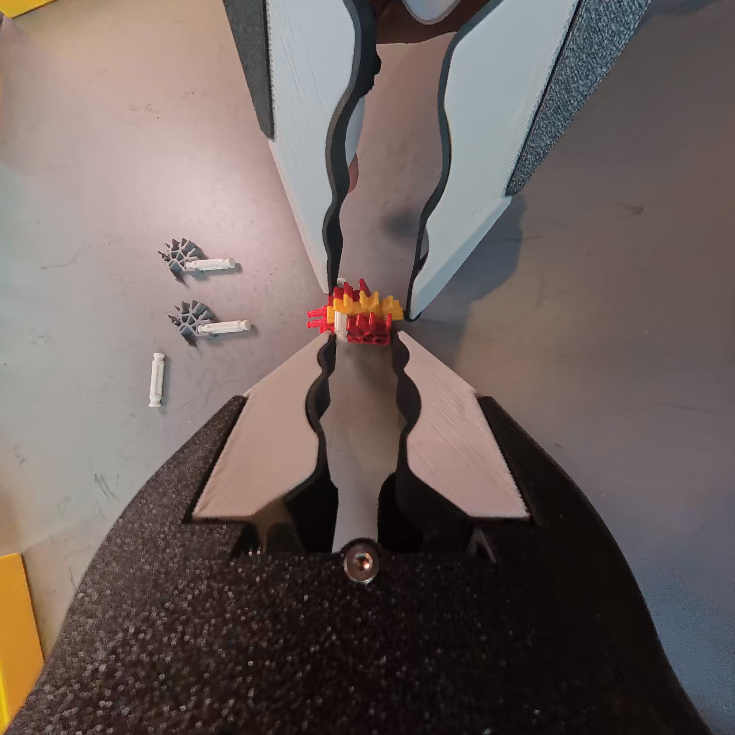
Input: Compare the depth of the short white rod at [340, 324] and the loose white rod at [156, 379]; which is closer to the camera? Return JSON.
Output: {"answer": "short white rod"}
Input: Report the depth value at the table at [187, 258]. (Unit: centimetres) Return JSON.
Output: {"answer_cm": 20}
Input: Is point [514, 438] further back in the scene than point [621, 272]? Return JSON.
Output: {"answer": false}
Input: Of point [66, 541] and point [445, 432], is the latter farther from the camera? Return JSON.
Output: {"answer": false}
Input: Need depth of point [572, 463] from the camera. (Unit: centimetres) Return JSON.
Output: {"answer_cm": 13}
